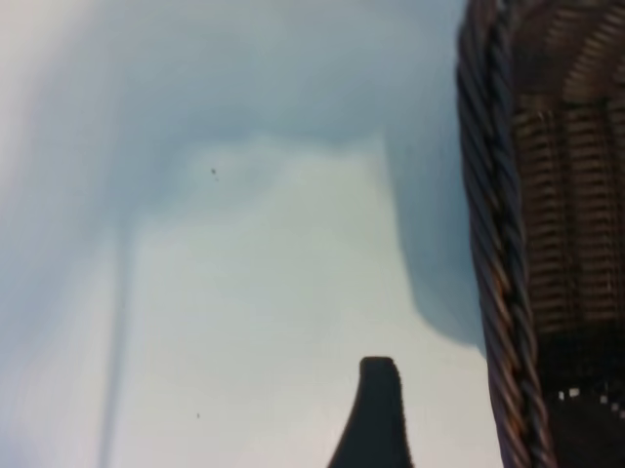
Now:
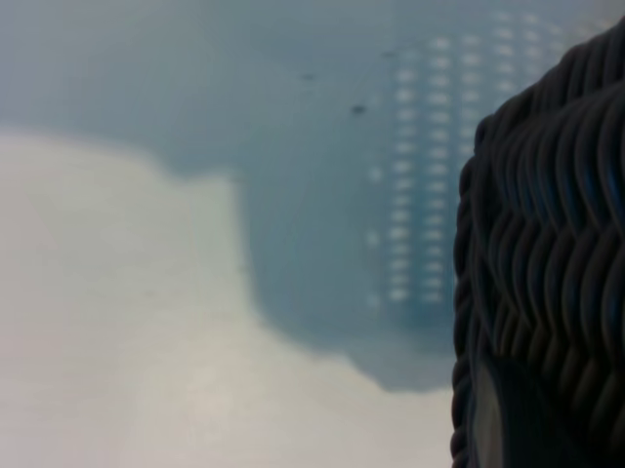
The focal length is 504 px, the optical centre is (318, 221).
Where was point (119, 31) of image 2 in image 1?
[267, 60]
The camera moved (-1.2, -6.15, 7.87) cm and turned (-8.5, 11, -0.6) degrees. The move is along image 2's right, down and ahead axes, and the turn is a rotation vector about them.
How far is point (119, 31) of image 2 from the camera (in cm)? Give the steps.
In image 1: (267, 60)
Lens distortion: small
Without the rotation = (267, 60) rotated by (8.5, -11, 0.6) degrees = (162, -37)
Shift in y = -37 − 31 = -68 px
Pixels from centre = -37 − 221 = -258 px
Depth = (focal length × move down − pixels from centre × move ahead) ÷ shift = (504 × (-6.15) − (-258) × 7.87) ÷ (-68) = (-3099.6 − (-2030.46)) ÷ (-68) = -1069.14 ÷ (-68) = 15.7 cm
